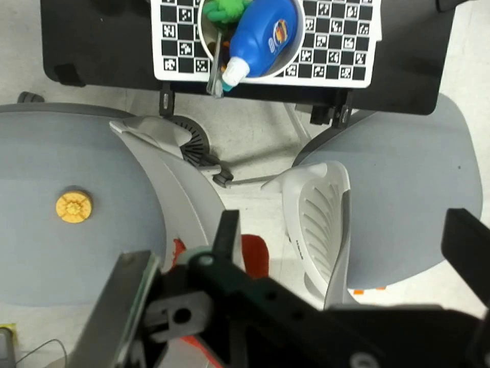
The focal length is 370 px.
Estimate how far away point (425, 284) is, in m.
1.659
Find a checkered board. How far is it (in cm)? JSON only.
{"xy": [333, 62], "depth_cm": 49.8}
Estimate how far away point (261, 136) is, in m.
1.344
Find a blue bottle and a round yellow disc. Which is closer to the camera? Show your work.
Blue bottle: at (265, 33), depth ≈ 41.2 cm
Round yellow disc: at (72, 205), depth ≈ 83.3 cm
Compare the depths: 41.2 < 83.3
Closer: blue bottle
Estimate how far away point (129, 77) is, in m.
0.529
